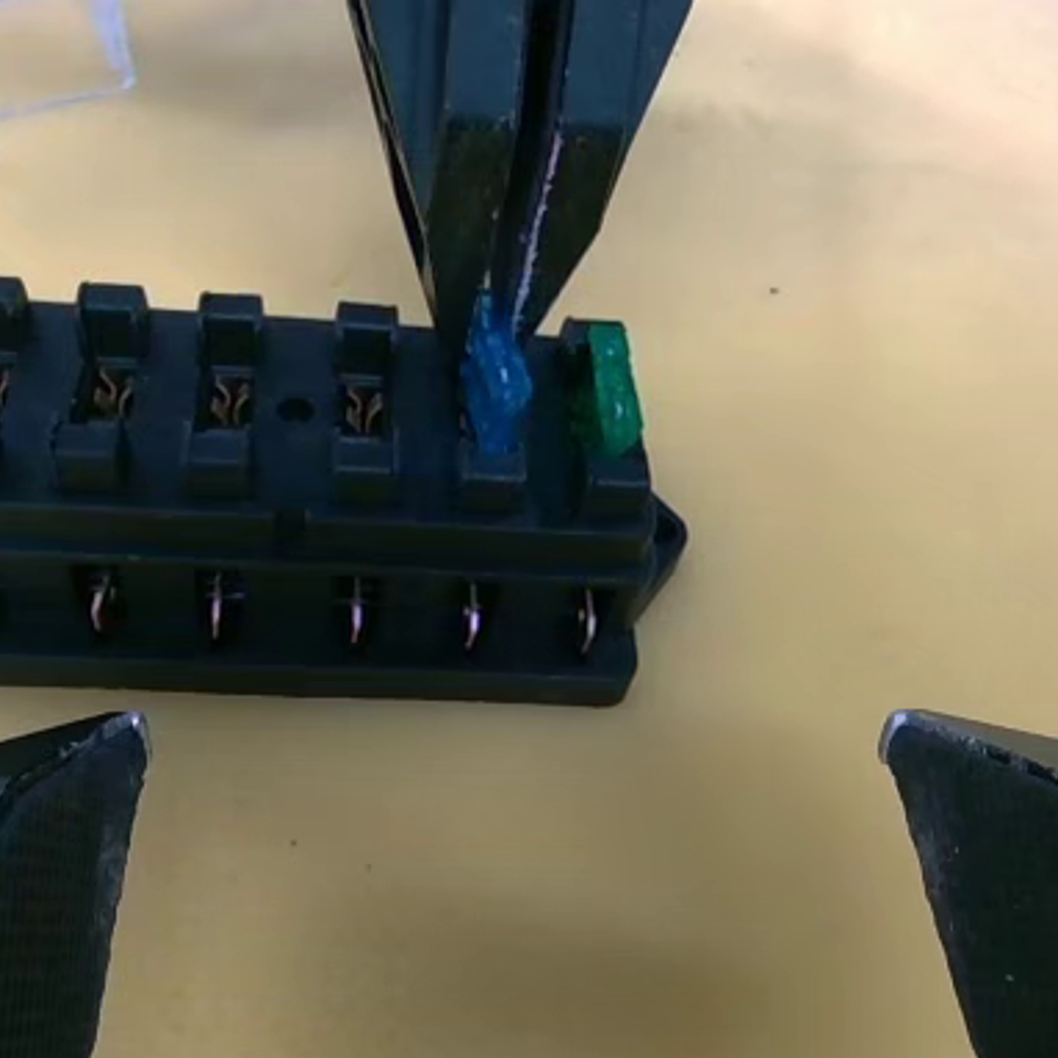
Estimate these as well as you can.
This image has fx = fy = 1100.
Check the length of the blue fuse.
20 millimeters end to end.
Please estimate how far the blue fuse lies from the fuse box.
29 millimeters
